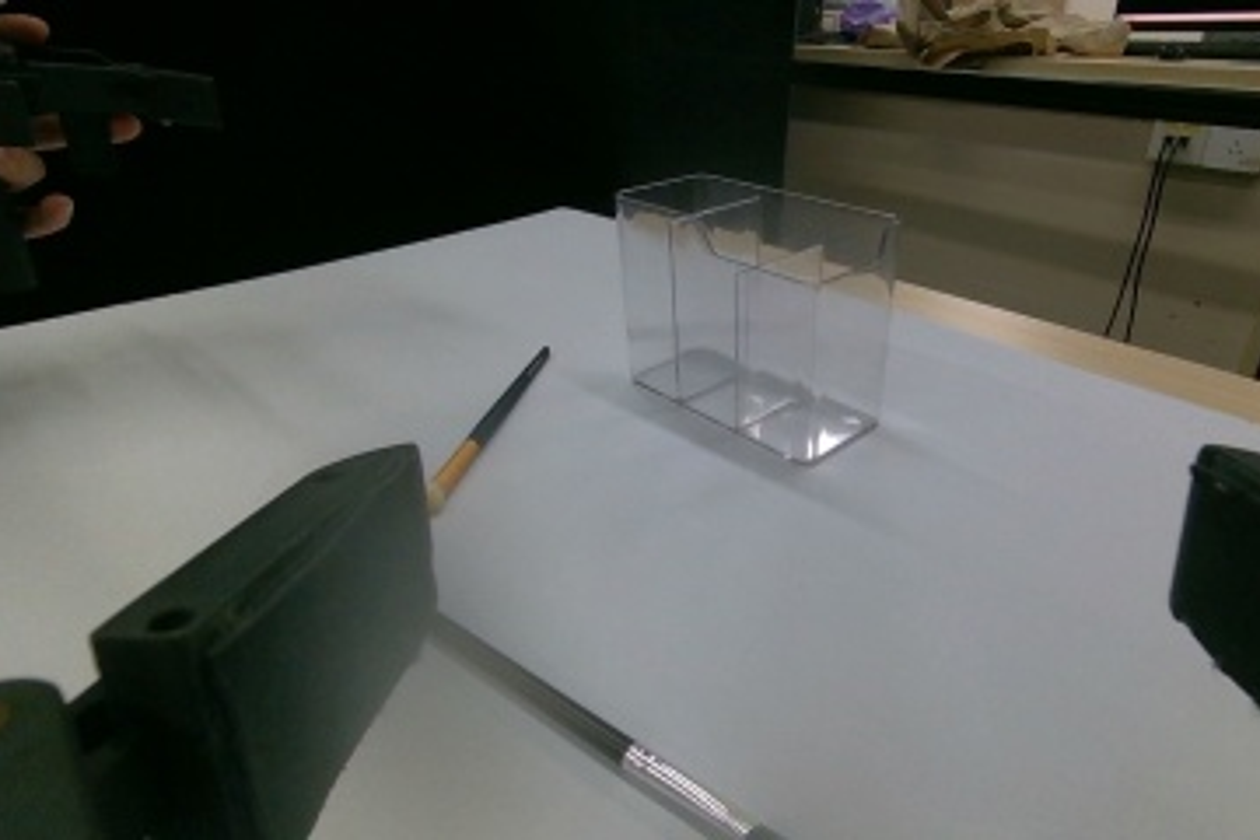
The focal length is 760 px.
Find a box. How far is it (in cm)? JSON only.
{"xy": [764, 302], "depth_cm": 31.3}
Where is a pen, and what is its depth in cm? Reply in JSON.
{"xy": [456, 467], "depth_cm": 33.0}
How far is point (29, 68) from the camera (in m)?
0.346
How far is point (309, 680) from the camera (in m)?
0.064
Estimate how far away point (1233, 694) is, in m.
0.224
